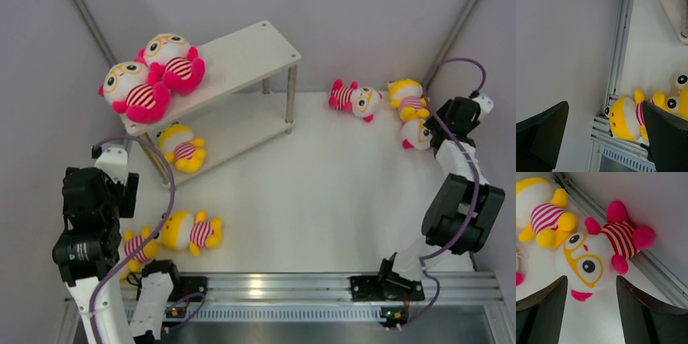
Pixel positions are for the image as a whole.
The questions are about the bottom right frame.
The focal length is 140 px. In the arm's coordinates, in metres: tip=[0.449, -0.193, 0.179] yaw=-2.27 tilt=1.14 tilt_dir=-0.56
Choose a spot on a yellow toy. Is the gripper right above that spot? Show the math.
Yellow toy: at (537, 211)
Going straight down, the gripper lands at: (609, 285)
Gap right in the picture ≈ -0.135 m
Gap up in the picture ≈ 0.143 m
Picture right, in the arm's axes = (cos(yaw), sin(yaw)) = (cos(-2.27), sin(-2.27)) = (-0.644, -0.765)
Picture up, in the arm's axes = (-sin(yaw), cos(yaw)) = (0.765, -0.644)
Move = gap right × picture right + gap up × picture up = -0.135 × (-0.644, -0.765) + 0.143 × (0.765, -0.644) = (0.196, 0.011) m
Target = tip + move = (0.449, -0.193) + (0.196, 0.011) = (0.645, -0.182) m
Distance to move = √(0.196² + 0.011²) = 0.196 m
Lined up (within 0.02 m)? 0.196 ≥ 0.02, so no
